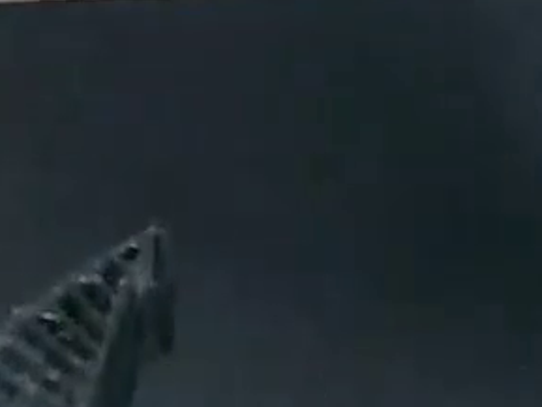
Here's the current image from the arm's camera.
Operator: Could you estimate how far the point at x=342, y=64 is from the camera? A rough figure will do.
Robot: Roughly 25cm.
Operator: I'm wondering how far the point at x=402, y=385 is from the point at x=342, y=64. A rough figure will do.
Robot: Roughly 9cm.
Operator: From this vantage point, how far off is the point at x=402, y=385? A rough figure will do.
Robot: Roughly 24cm.
